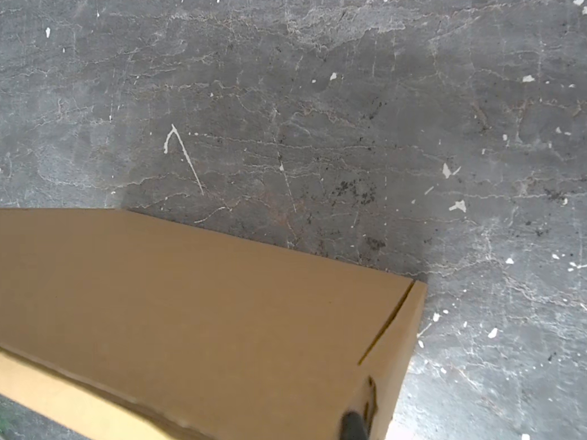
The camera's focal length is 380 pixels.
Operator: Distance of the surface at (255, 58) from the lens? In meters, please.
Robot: 0.322
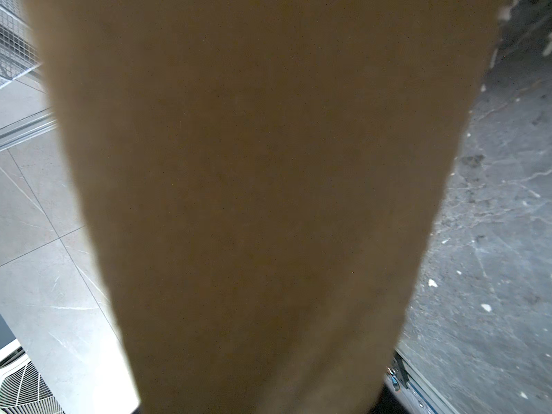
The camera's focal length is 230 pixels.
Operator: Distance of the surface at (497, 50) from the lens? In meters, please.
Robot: 0.108
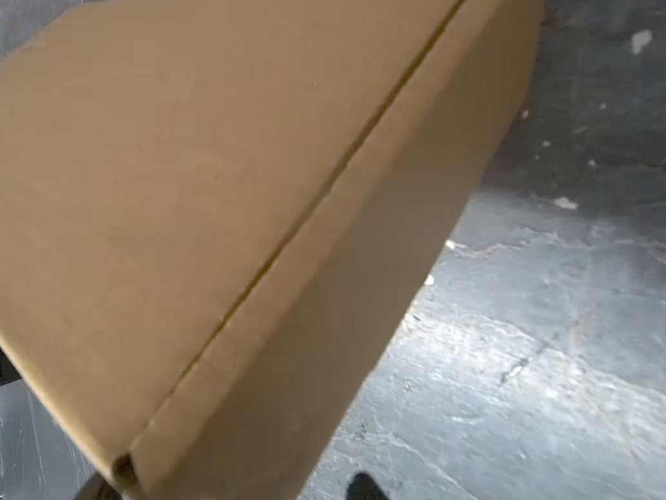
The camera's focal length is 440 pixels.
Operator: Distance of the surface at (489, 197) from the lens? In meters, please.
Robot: 0.180
